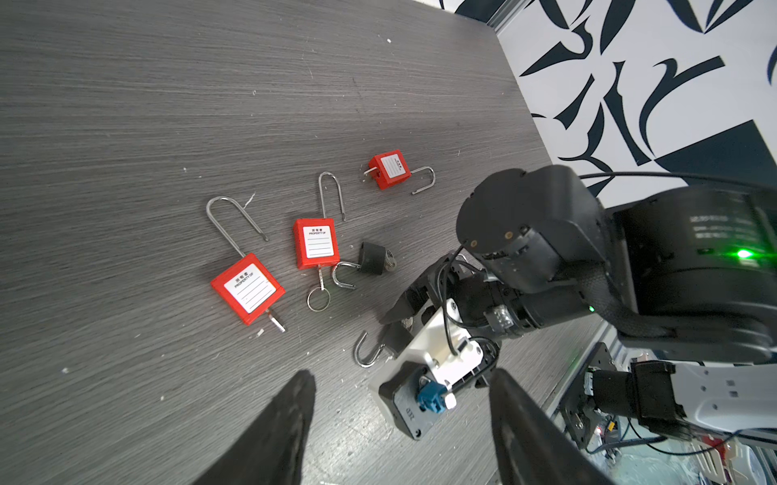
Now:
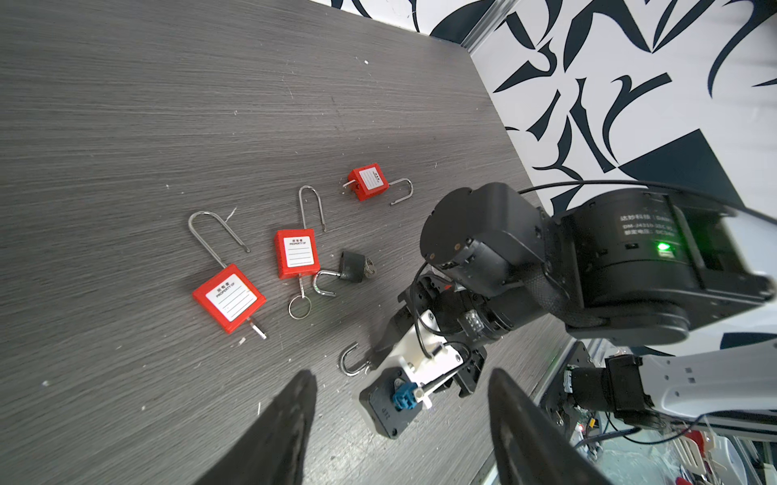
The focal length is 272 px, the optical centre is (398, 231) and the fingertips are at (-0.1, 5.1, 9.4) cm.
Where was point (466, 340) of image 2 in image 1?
[492, 336]
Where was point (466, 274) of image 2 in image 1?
[512, 267]
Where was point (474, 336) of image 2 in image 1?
[501, 332]
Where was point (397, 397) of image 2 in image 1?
[423, 398]
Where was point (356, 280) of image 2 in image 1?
[375, 273]
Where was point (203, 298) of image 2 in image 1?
[222, 288]
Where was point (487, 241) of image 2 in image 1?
[544, 231]
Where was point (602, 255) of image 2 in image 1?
[667, 259]
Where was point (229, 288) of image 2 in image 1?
[247, 278]
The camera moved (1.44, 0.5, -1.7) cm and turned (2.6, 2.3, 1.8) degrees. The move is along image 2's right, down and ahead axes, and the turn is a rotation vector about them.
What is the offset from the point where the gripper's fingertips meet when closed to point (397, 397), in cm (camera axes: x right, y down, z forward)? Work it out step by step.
Same point in image 1: (423, 398)
Lens distortion: small
Corrected for the turn = (423, 398) rotated by (-2.6, -2.3, -1.8) degrees = (418, 414)
Shift in x = 418 − 397 = 21 px
Pixels from centre = 418 − 398 = 20 px
Depth = (focal length × move right − pixels from centre × move ahead) / shift = (272 × 1.44 − 20 × (-1.7)) / 21 = (391.68 − (-34)) / 21 = 425.68 / 21 = 20.3 cm
Right of the camera ≈ -0.1 cm
Down from the camera ≈ 11.6 cm
From the fingertips = (right, down, depth) − fingertips = (-0.1, 11.6, 20.3) − (-0.1, 5.1, 9.4) = (0.0, 6.5, 10.9) cm
If I closed now, would that point be between the fingertips? no
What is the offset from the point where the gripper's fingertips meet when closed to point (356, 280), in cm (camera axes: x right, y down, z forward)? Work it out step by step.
Same point in image 1: (375, 273)
Lens distortion: small
Corrected for the turn = (375, 273) rotated by (-2.6, -2.3, -1.8) degrees = (365, 287)
Shift in x = 365 − 356 = 9 px, too small to triangulate
Estimated depth ≈ 32.7 cm
Right of the camera ≈ -5.1 cm
Down from the camera ≈ 5.5 cm
From the fingertips = (right, down, depth) − fingertips = (-5.1, 5.5, 32.7) − (-0.1, 5.1, 9.4) = (-5.0, 0.4, 23.3) cm
If I closed now, would that point be between the fingertips? no
